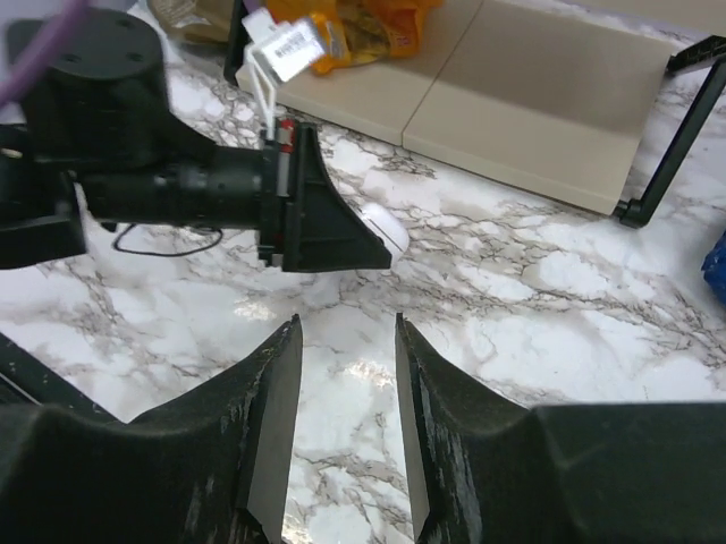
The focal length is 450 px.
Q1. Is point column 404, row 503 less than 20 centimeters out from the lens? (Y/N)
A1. N

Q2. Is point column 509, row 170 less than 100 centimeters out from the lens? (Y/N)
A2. Y

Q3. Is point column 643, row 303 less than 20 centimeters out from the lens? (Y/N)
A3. N

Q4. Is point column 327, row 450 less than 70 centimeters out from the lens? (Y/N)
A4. Y

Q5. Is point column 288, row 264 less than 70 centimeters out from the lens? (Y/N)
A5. Y

